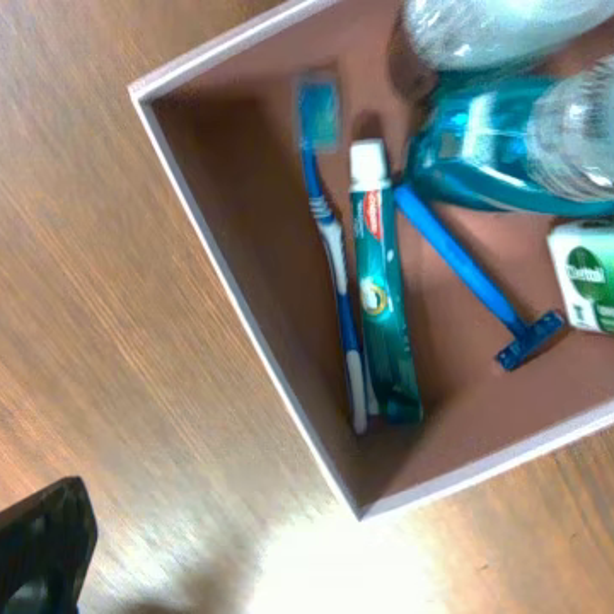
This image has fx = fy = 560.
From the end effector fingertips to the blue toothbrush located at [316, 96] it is 0.235m.
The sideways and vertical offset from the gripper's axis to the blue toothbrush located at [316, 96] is 0.023m to the left and 0.051m up.
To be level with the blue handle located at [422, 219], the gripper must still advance 0.207m.
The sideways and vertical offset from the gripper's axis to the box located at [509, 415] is 0.070m to the right and 0.084m down.
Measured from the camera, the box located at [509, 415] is 0.260m away.
